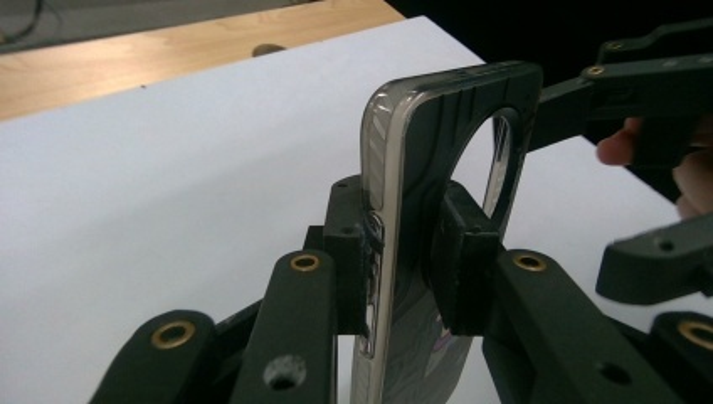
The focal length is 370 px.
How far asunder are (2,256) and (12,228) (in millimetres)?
19

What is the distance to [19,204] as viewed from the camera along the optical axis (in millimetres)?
227

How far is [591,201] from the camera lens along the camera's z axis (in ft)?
1.235

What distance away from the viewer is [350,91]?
38.1cm

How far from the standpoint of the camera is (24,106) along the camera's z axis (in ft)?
0.959

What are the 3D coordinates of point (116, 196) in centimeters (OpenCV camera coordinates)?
(-16.3, -0.4, 24.7)

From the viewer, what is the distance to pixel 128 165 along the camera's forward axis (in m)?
0.263

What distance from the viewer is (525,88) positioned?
99 mm

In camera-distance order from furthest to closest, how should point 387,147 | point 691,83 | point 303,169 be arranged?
point 303,169 > point 691,83 > point 387,147

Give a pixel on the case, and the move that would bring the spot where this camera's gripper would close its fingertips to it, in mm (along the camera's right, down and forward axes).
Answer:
(438,127), offset (8, -18, -33)

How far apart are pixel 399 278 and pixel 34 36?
1.668 m

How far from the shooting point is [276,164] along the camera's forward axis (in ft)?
0.982

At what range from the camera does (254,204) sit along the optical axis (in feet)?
0.893

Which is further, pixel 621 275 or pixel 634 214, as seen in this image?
pixel 634 214

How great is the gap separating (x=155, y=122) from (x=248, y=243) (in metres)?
0.133

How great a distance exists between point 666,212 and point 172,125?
0.506 meters

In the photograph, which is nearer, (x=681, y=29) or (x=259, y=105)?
(x=681, y=29)

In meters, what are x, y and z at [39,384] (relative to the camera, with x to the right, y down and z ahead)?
(-0.157, 0.090, 0.180)
